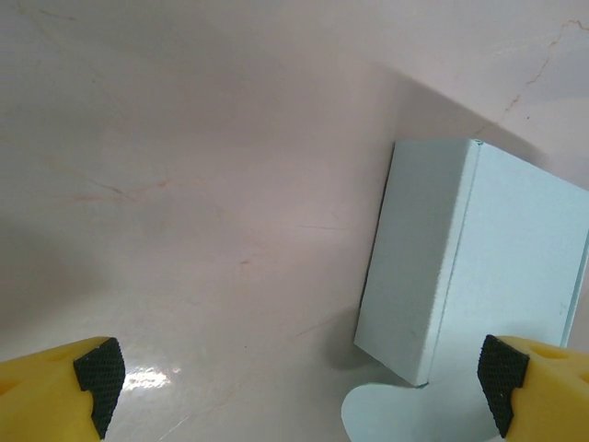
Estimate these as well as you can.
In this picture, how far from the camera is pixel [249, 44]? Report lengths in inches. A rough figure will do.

5 in

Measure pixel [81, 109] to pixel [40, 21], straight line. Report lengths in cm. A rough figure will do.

2 cm

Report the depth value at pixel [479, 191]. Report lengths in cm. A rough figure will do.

15 cm

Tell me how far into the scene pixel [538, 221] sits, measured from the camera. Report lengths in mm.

181 mm

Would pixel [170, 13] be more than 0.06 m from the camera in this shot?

yes

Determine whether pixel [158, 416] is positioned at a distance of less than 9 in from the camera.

yes

